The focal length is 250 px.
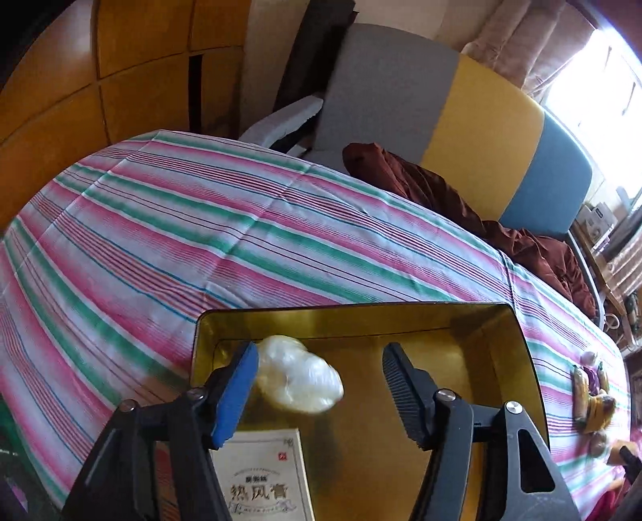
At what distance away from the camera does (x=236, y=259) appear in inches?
9.17

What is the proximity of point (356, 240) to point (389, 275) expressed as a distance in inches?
2.20

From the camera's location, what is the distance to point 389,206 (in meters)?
0.325

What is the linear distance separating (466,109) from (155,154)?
2.849 feet

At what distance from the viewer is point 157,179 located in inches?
11.31

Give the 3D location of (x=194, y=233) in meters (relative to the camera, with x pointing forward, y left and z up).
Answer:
(0.242, 0.136, 0.051)

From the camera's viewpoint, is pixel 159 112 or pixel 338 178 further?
pixel 159 112

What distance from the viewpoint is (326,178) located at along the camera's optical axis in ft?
1.099

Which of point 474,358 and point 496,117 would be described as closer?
point 474,358

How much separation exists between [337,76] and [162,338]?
2.847 feet

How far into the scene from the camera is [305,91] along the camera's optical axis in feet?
2.345

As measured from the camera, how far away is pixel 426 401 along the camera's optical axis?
7.0 centimetres

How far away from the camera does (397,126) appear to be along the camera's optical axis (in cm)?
66.6

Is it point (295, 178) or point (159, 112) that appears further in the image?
point (159, 112)

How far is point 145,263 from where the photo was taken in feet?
0.690

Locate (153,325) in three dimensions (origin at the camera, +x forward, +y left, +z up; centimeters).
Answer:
(17.9, 14.7, -3.9)

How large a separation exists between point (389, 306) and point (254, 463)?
13.4 cm

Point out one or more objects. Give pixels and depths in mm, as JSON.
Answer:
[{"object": "printed carton", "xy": [265, 477], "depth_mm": 96}, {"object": "gold box", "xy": [353, 310], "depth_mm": 170}, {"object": "armchair", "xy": [482, 132], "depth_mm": 575}]
